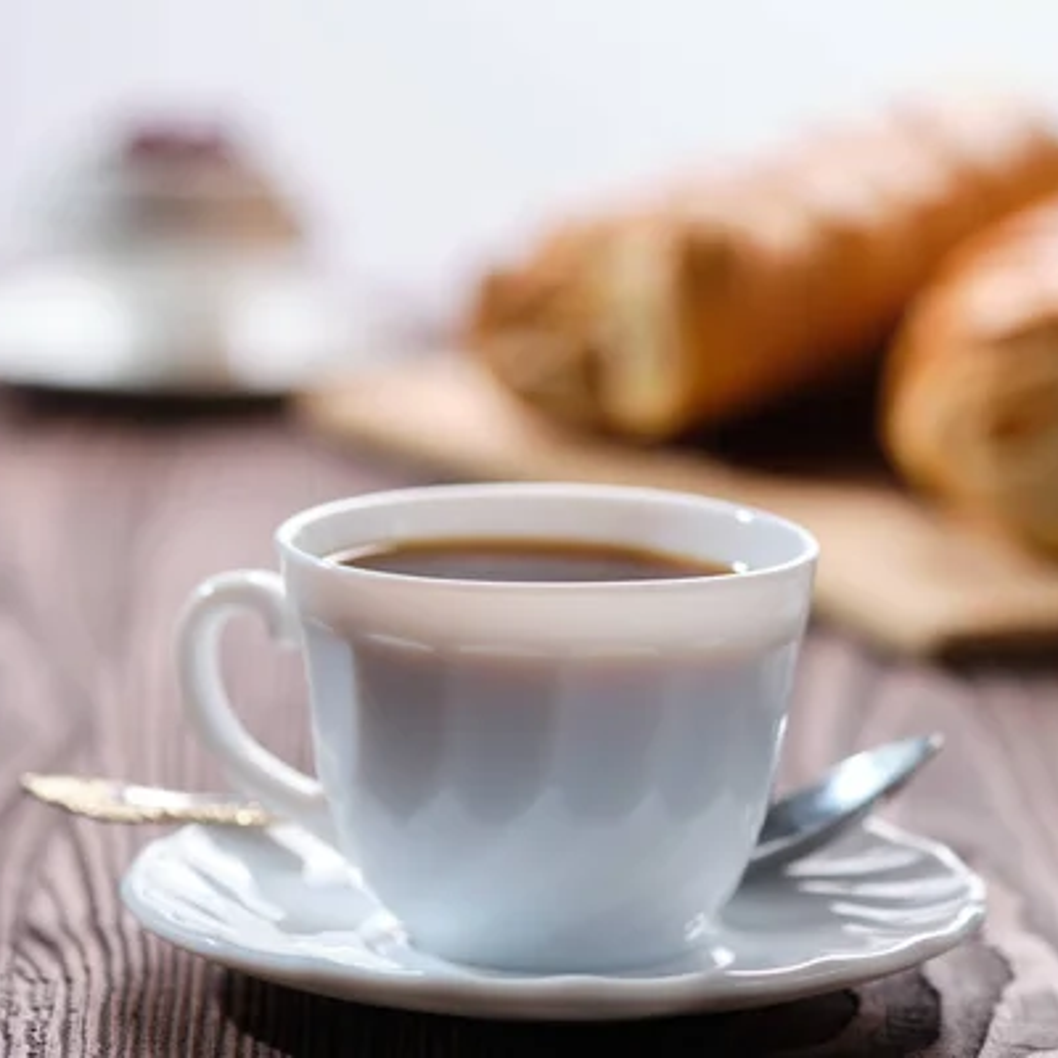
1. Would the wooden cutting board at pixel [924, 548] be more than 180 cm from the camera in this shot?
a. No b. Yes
a
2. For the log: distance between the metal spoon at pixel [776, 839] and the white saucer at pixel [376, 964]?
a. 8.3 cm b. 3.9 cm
a
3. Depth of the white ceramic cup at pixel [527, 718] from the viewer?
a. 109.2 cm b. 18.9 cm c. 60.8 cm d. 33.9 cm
c
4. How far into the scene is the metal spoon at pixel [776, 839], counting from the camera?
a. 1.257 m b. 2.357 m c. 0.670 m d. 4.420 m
c
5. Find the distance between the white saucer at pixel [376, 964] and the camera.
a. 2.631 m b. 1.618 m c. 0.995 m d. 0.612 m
d
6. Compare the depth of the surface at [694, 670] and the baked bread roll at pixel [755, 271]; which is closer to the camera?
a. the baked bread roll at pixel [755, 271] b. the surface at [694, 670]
b
